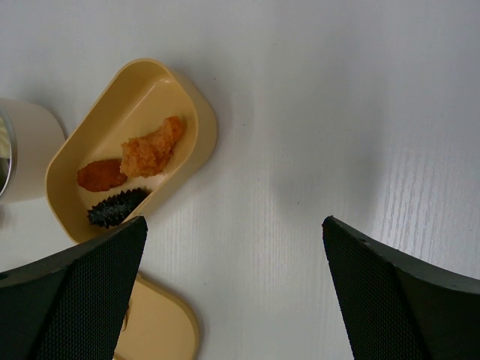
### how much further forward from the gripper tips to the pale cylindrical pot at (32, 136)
~144 mm.

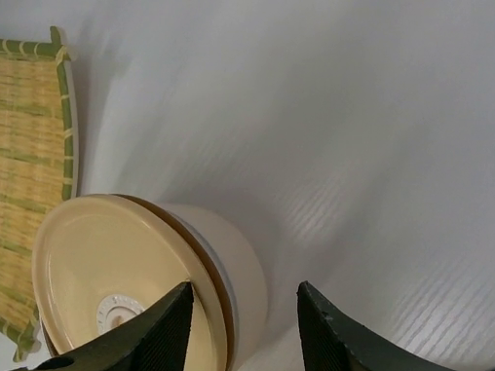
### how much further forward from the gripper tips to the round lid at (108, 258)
~24 mm.

